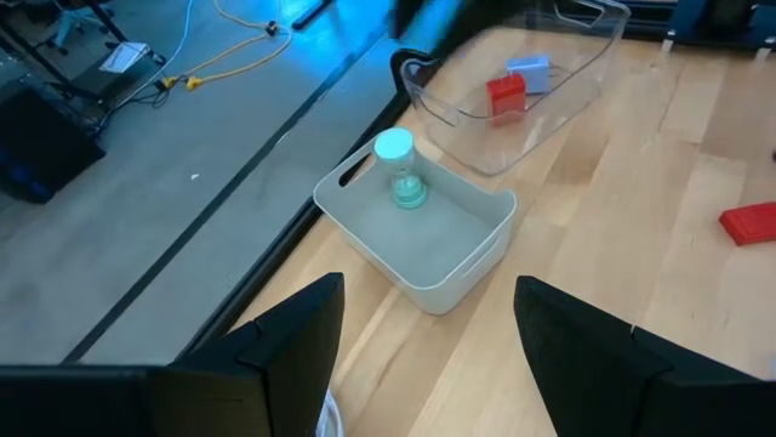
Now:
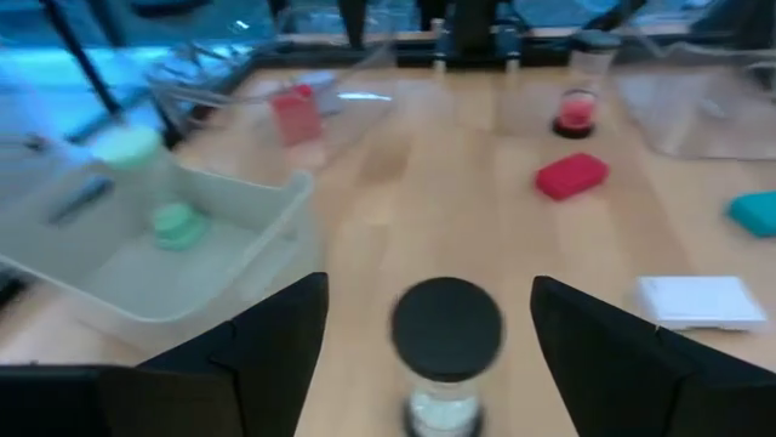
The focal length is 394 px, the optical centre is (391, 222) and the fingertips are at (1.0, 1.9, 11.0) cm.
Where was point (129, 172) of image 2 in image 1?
[392, 163]
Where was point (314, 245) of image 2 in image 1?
[505, 237]
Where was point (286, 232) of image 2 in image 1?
[492, 241]
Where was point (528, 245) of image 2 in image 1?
[687, 284]
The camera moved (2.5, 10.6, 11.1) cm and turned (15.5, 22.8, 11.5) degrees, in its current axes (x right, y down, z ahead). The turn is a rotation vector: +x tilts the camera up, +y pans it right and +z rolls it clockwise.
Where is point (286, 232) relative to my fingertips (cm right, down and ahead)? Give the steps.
In image 1: (492, 241)
Lens distortion: small
Without the rotation = (492, 241) rotated by (-15.5, -22.8, -11.5) degrees = (347, 346)
Parallax in y = 346 - 232 = 114 px
Pixels from centre = 346 - 222 = 124 px
Depth = (focal length × move down - pixels from centre × move ahead) / parallax = (394 × 10.6 - 124 × 11.1) / 114 = (4176.4 - 1376.4) / 114 = 2800 / 114 = 24.6 cm
Right of the camera = (x - centre x) × depth / focal length = (286 - 391) × 24.6 / 394 = -6.6 cm
Down from the camera = (y - centre y) × depth / focal length = (232 - 222) × 24.6 / 394 = 0.6 cm
From the fingertips = (right, down, depth) - fingertips = (-6.6, 0.6, 24.6) - (1.0, 1.9, 11.0) = (-7.6, -1.3, 13.6) cm
If I closed now, would that point be between the fingertips? no
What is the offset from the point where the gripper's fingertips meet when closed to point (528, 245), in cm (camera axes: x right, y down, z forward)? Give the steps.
In image 1: (687, 284)
Lens distortion: small
Without the rotation = (687, 284) rotated by (-15.5, -22.8, -11.5) degrees = (515, 338)
Parallax in y = 338 - 245 = 93 px
Pixels from centre = 338 - 222 = 116 px
Depth = (focal length × move down - pixels from centre × move ahead) / parallax = (394 × 10.6 - 116 × 11.1) / 93 = (4176.4 - 1287.6) / 93 = 2888.8 / 93 = 31.1 cm
Right of the camera = (x - centre x) × depth / focal length = (528 - 391) × 31.1 / 394 = 10.8 cm
Down from the camera = (y - centre y) × depth / focal length = (245 - 222) × 31.1 / 394 = 1.8 cm
From the fingertips = (right, down, depth) - fingertips = (10.8, 1.8, 31.1) - (1.0, 1.9, 11.0) = (9.8, -0.1, 20.1) cm
If I closed now, would that point be between the fingertips? no
